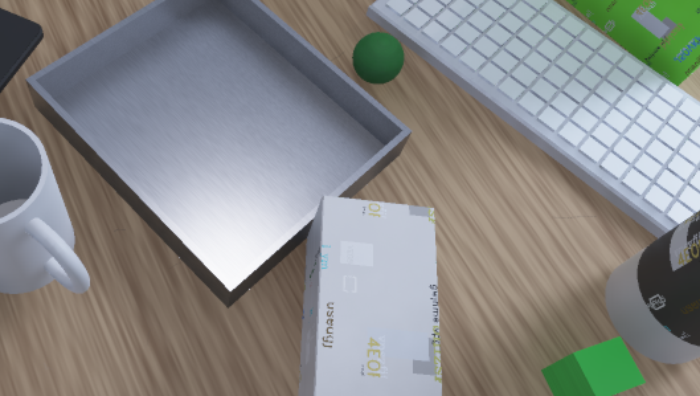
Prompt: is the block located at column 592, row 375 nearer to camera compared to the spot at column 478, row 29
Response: Yes.

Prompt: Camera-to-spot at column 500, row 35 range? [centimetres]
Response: 57.8

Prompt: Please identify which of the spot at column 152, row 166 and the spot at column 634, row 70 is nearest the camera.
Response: spot at column 152, row 166

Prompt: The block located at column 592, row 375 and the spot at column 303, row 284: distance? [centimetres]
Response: 18.3

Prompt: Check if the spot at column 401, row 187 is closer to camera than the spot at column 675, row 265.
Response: No.

